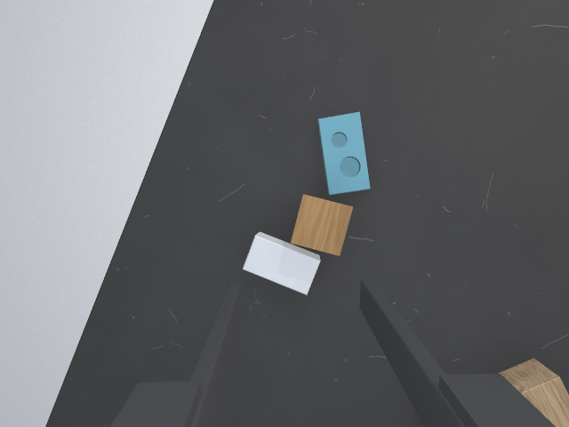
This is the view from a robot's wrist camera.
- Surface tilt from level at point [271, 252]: 0°
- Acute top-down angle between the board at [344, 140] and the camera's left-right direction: 81°
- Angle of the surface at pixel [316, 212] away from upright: 90°
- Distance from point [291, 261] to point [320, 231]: 4 cm
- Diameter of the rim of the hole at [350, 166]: 2 cm
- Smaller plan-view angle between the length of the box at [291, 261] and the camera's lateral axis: 21°
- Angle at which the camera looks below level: 84°
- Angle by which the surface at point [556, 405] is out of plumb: 90°
